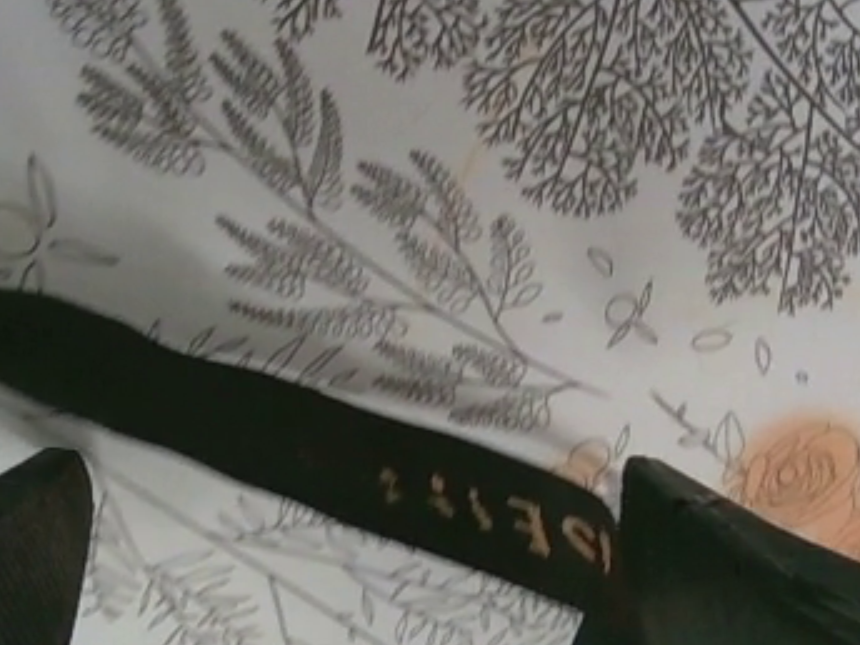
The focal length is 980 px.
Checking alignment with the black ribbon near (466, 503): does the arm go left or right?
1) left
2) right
2
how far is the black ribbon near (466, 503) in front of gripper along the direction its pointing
0.010 m
